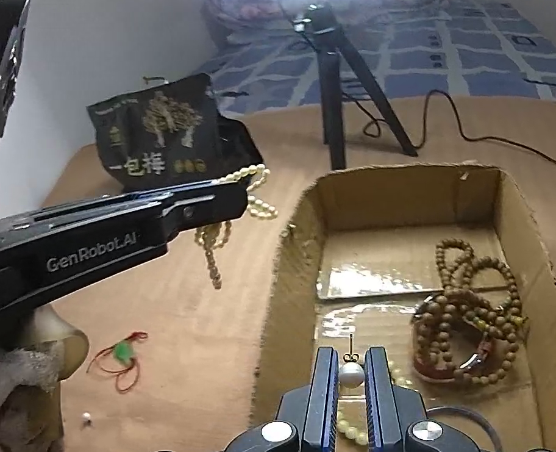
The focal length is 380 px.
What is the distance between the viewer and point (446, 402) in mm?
198

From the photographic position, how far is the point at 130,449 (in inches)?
9.60

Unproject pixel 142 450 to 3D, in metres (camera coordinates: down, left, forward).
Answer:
(0.168, 0.115, 0.242)

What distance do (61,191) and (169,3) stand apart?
64.9cm

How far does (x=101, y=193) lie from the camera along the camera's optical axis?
581 mm

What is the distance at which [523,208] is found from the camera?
225mm

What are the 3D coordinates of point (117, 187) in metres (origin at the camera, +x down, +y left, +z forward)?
(-0.066, 0.264, 0.573)

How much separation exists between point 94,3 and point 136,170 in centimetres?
56.4

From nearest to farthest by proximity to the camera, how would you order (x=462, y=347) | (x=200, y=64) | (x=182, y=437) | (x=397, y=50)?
1. (x=462, y=347)
2. (x=182, y=437)
3. (x=397, y=50)
4. (x=200, y=64)

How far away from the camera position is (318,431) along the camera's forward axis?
7.7 centimetres

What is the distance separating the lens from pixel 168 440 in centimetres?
24.3

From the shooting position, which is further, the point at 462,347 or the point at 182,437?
the point at 182,437

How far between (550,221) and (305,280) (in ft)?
0.774

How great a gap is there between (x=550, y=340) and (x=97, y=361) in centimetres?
37.9

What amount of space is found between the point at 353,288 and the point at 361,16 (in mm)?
978

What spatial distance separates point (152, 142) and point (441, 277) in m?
0.380

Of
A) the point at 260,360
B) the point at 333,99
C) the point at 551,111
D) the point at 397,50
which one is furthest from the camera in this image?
the point at 397,50

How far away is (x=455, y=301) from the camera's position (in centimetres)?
21.7

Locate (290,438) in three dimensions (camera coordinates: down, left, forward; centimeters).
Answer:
(4.7, -0.1, 7.5)

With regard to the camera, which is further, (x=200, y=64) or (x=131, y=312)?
(x=200, y=64)

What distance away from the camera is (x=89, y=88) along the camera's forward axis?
74.9 centimetres

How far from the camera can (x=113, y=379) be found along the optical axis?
300mm

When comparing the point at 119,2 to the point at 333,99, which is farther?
the point at 119,2
